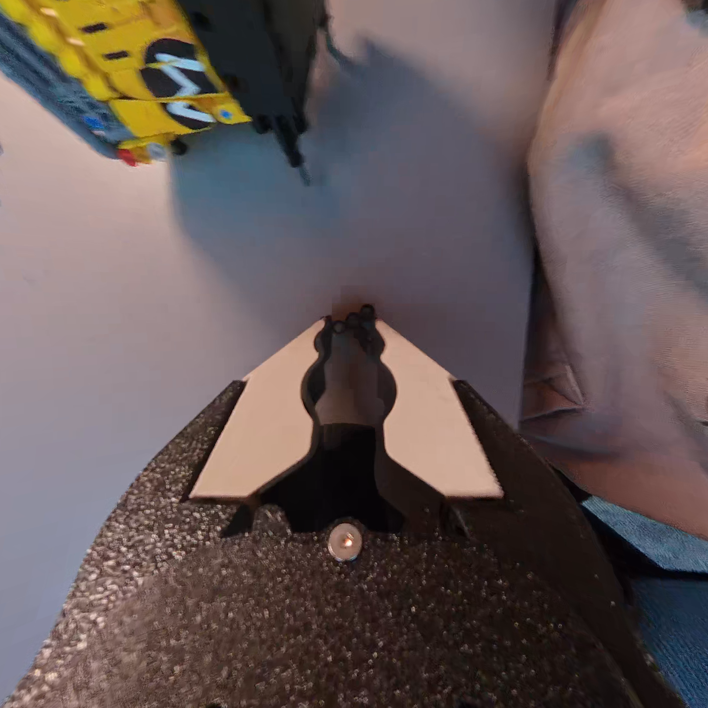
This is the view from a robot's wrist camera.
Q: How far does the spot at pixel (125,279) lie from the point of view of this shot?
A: 16.4 centimetres.
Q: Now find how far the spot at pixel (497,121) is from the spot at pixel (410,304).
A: 10.7 centimetres.
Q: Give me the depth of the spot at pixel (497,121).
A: 15.7 centimetres.
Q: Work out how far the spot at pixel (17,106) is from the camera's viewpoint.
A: 16.7 centimetres.
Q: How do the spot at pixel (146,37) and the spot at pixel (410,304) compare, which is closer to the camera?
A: The spot at pixel (146,37).
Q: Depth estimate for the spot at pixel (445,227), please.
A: 15.8 centimetres.
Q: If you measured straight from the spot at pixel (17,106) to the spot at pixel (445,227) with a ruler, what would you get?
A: 24.8 centimetres.
